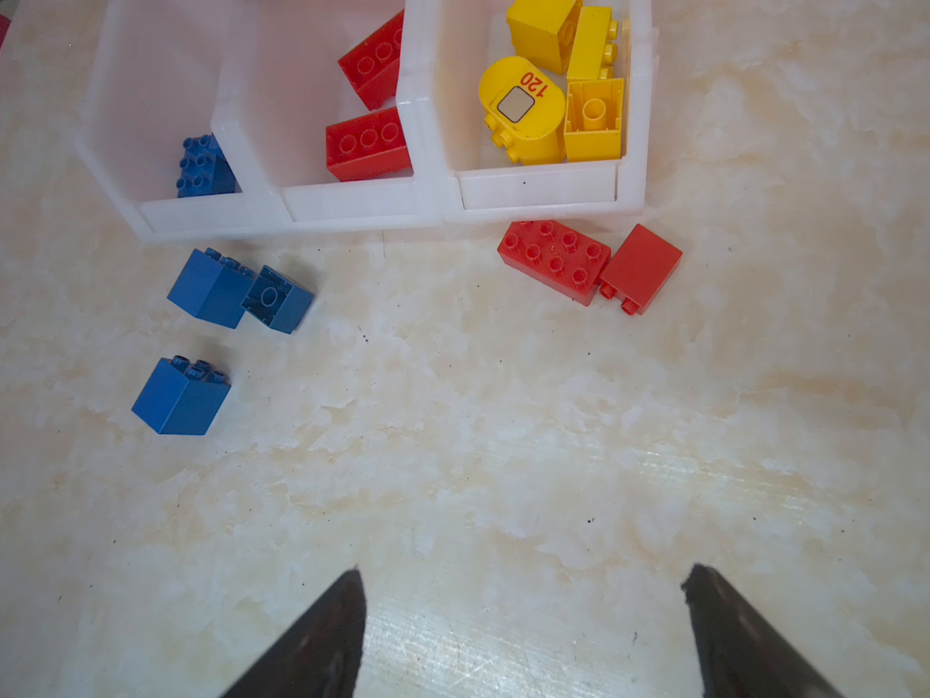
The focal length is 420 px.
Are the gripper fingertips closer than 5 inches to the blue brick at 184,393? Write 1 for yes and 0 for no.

0

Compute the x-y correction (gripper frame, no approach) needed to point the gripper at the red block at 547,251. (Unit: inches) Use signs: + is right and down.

[0.5, -1.2]

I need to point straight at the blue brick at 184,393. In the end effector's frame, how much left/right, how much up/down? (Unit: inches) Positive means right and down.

[-8.9, 2.1]

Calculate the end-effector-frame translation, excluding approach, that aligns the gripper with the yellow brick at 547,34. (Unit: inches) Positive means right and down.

[0.5, -5.6]

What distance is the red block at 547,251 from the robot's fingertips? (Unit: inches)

7.7

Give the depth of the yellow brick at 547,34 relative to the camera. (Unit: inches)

10.4

